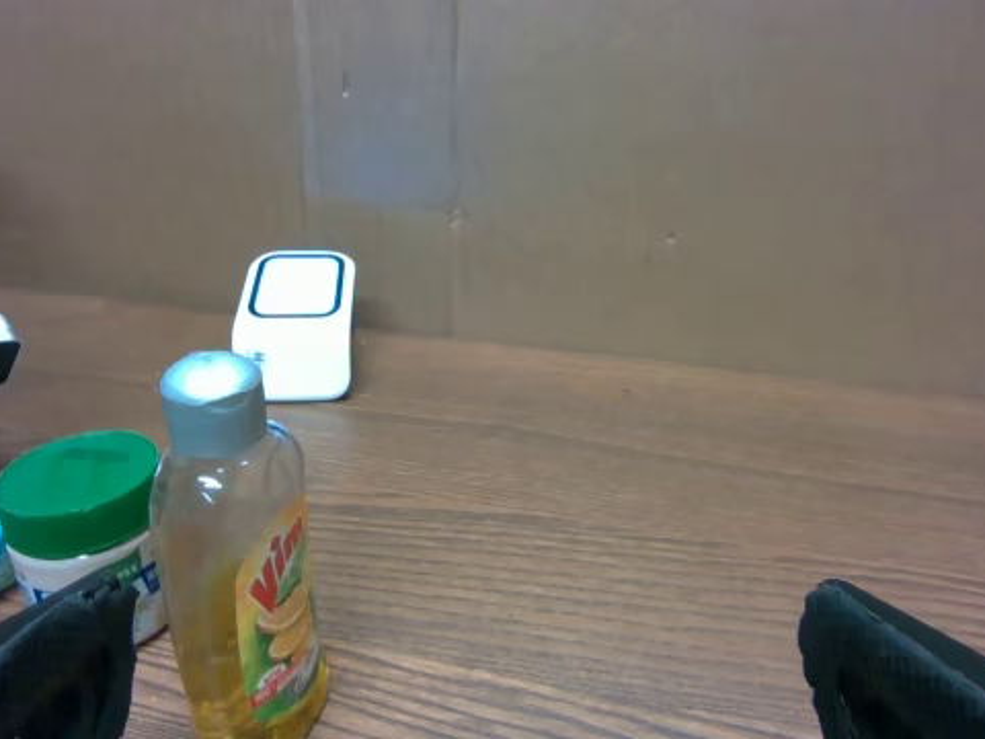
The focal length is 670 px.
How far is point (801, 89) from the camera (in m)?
0.51
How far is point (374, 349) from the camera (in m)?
0.62
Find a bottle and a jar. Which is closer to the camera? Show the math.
Bottle: at (228, 485), depth ≈ 21.4 cm
Jar: at (72, 489), depth ≈ 28.0 cm
Depths: 21.4 < 28.0
Answer: bottle
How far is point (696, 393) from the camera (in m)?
0.56
